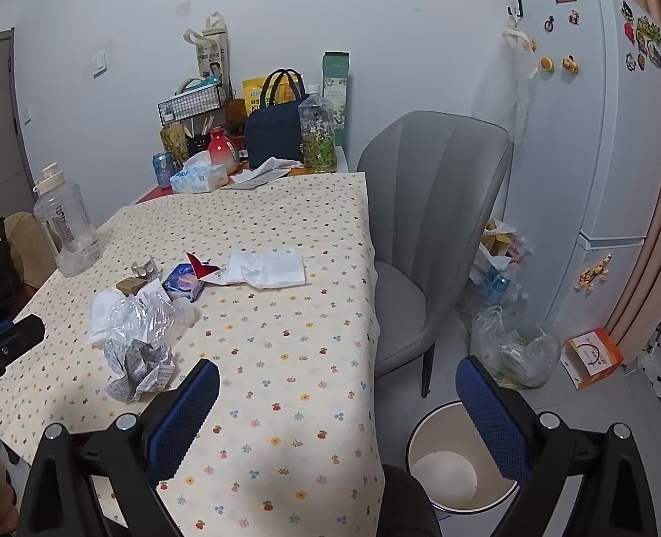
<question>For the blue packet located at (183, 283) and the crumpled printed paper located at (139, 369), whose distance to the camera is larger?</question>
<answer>the blue packet</answer>
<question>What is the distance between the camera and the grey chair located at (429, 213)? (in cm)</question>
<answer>about 72.8cm</answer>
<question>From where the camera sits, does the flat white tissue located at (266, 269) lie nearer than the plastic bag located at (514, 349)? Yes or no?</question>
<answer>yes</answer>
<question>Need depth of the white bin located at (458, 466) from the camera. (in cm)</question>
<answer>about 57.0cm</answer>
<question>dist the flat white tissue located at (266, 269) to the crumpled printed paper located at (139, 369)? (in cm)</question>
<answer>about 19.9cm</answer>
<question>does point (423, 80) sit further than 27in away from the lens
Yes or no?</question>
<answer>yes</answer>
